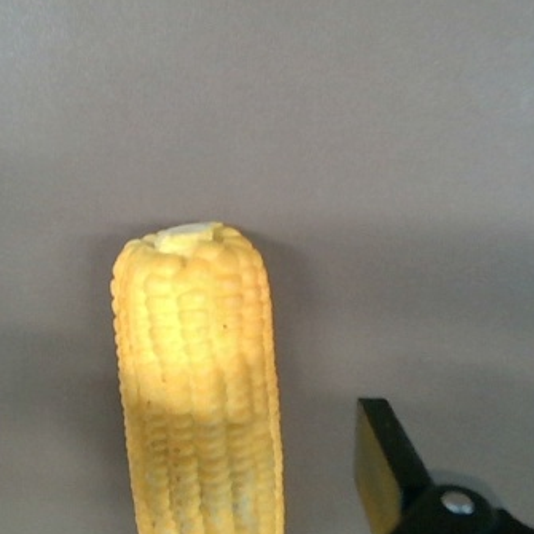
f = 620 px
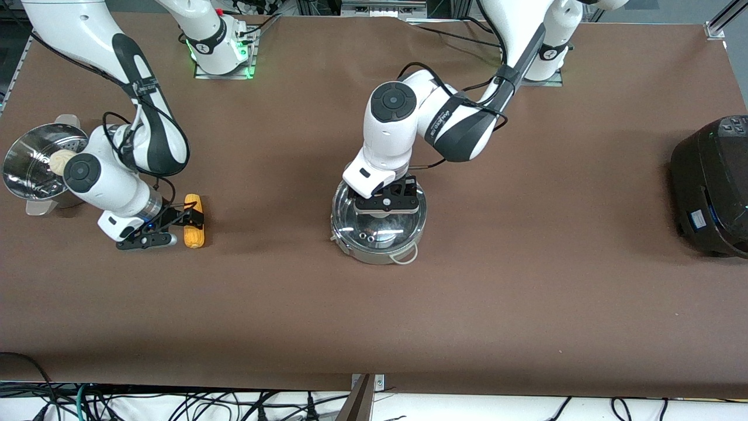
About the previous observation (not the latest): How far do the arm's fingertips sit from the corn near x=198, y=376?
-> 1.6 centimetres
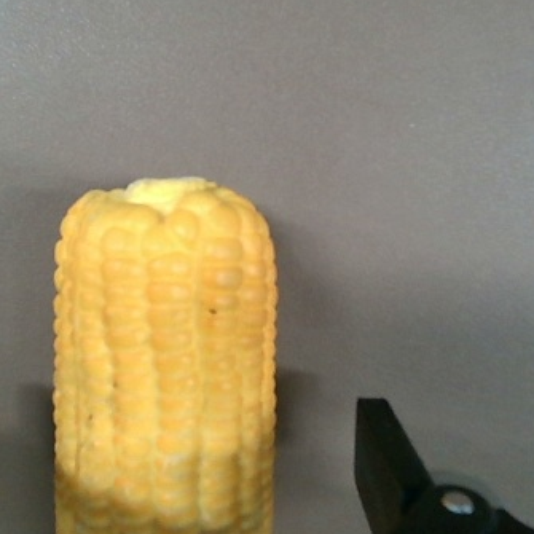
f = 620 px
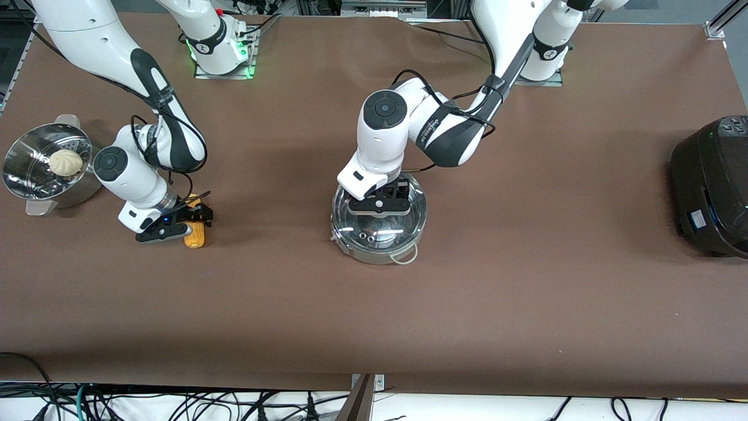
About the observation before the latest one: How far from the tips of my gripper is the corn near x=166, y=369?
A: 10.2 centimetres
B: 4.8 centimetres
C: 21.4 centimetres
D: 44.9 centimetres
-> B
